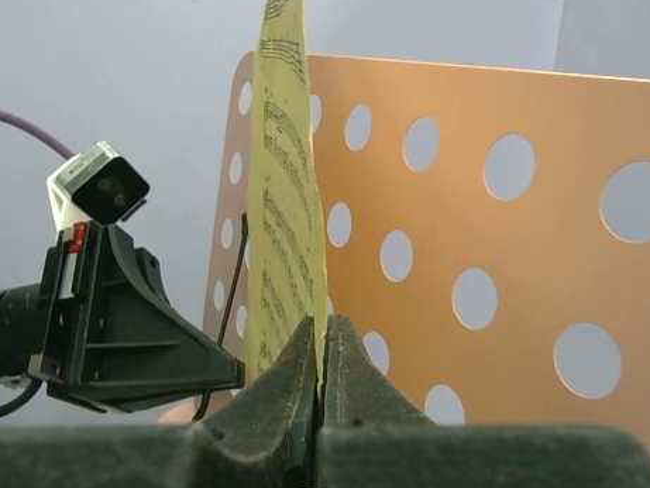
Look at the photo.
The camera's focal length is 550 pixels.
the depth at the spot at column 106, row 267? 33 cm
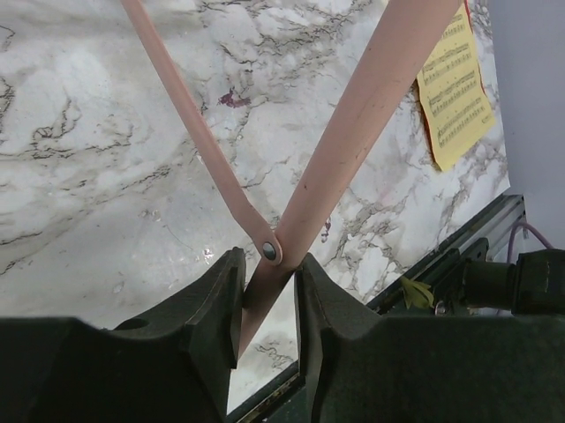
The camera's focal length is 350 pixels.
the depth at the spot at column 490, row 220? 57 cm
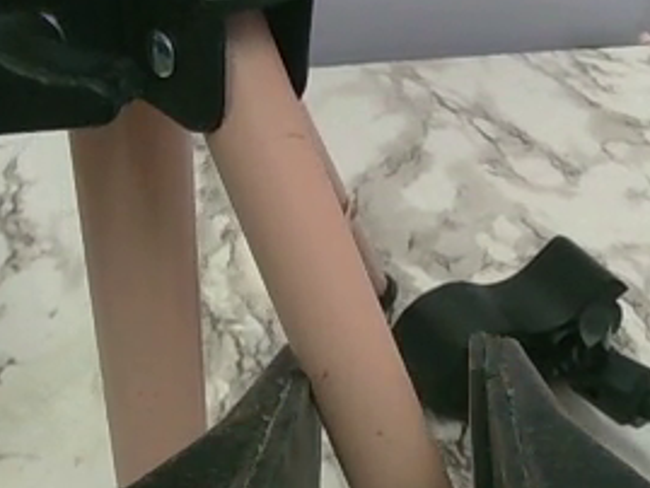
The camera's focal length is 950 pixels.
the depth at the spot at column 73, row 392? 40 cm
